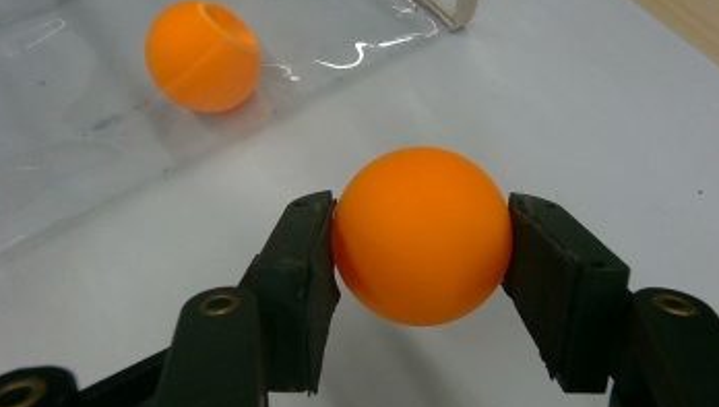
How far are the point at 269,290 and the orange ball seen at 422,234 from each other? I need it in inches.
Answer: Around 1in.
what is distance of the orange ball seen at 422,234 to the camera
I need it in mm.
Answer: Its depth is about 77mm.
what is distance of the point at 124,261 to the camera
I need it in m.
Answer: About 0.16m from the camera.
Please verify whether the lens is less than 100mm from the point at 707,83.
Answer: no
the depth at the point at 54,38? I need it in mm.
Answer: The depth is 199mm.
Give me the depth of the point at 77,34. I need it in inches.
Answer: Estimated at 8in.
